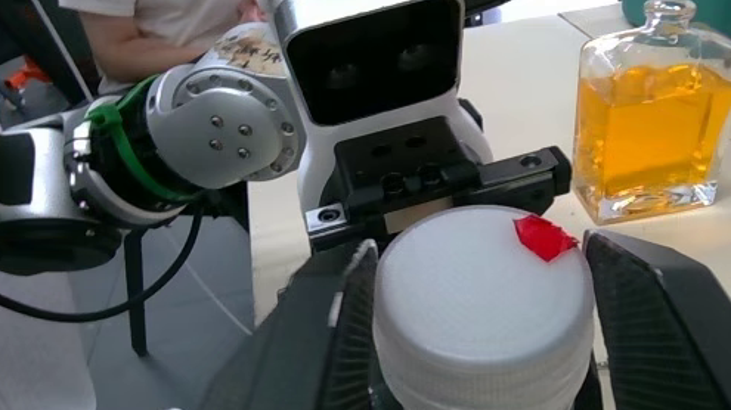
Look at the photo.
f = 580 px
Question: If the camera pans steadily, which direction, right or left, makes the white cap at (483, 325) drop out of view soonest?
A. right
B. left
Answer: B. left

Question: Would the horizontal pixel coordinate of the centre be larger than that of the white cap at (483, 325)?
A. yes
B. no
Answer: B. no

